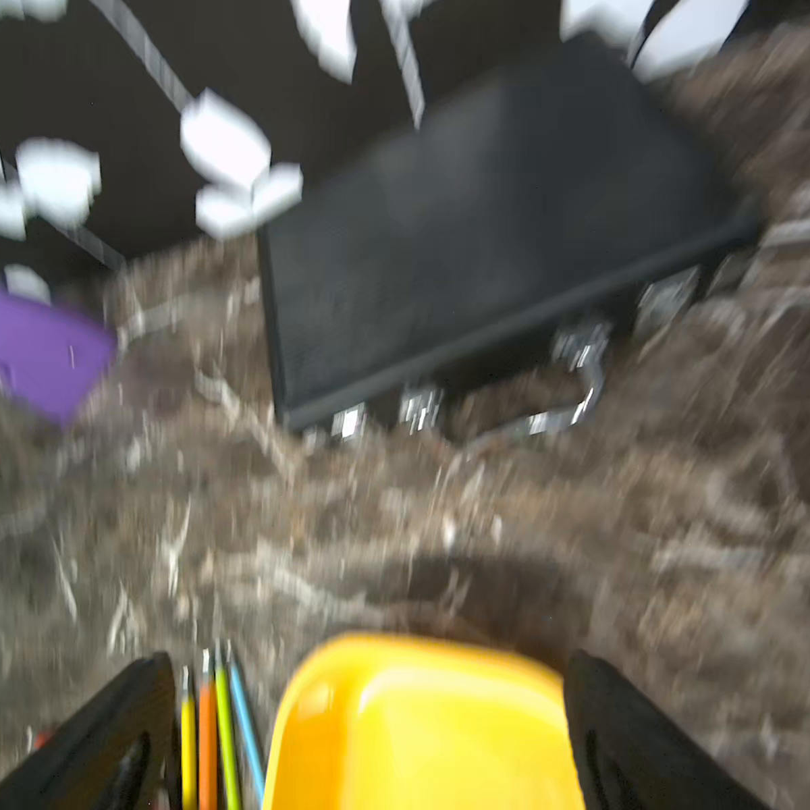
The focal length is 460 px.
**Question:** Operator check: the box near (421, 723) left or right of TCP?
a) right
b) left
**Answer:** a

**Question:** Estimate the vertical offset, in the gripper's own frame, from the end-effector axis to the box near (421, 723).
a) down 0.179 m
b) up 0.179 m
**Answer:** a

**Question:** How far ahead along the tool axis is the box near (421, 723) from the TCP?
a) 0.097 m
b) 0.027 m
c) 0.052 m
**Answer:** a

